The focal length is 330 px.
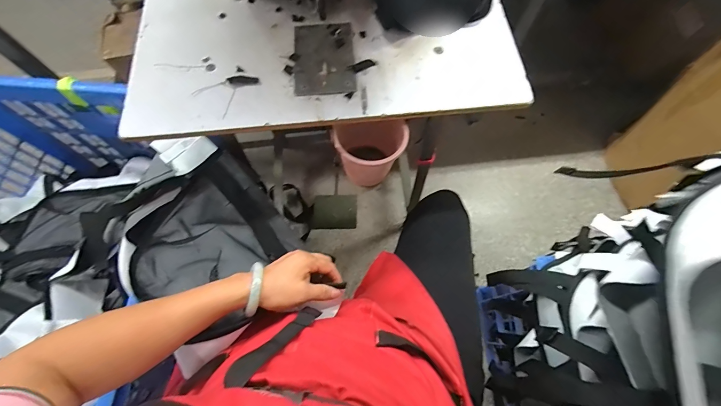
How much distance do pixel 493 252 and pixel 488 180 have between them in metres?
0.261

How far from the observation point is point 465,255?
0.564 m

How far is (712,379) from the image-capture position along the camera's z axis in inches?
10.62

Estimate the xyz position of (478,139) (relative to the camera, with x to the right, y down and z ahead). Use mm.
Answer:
(462, -250, 1289)

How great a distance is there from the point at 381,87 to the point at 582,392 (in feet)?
1.512

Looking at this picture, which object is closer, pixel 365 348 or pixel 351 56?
pixel 365 348

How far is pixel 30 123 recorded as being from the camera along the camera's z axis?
2.848 ft

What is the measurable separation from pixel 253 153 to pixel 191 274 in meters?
0.745

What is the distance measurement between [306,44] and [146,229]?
17.16 inches

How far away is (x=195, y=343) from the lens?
1.350 ft

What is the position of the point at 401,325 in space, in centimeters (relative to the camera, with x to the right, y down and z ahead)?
(5.7, 16.9, 45.5)

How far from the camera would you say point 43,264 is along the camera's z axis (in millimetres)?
779

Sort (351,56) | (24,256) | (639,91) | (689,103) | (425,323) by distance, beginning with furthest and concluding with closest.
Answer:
1. (639,91)
2. (689,103)
3. (24,256)
4. (351,56)
5. (425,323)

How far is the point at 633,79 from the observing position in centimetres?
121.1

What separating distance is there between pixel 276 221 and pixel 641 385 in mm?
528

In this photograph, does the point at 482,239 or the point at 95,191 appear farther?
the point at 482,239

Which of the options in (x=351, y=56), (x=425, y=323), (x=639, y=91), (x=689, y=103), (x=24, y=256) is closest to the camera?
(x=425, y=323)

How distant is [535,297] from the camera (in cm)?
60.4

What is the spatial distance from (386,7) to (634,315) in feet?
1.826

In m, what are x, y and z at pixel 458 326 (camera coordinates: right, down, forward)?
(0.156, 0.196, 0.523)

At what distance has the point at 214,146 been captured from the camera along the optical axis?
63.4 cm

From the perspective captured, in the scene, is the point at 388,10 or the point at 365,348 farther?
the point at 388,10

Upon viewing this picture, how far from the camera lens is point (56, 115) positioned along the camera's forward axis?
838 millimetres
